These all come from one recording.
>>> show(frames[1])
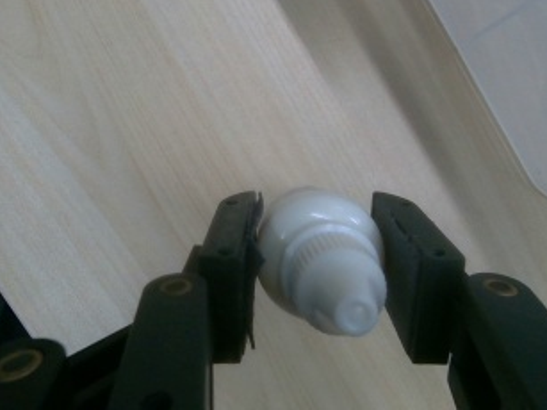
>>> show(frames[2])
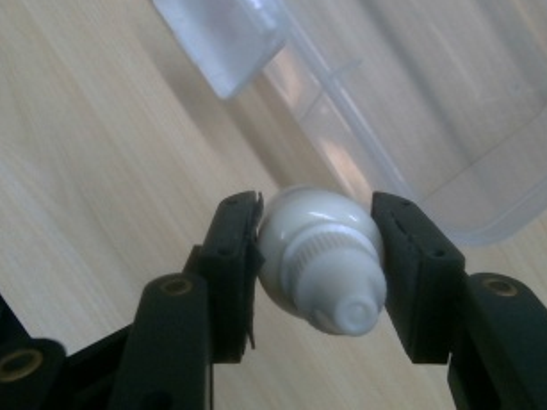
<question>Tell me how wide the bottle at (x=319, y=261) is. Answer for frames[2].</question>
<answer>Around 2.6 cm across.</answer>
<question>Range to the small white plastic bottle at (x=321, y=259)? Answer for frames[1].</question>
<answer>It's 7.7 cm away.</answer>
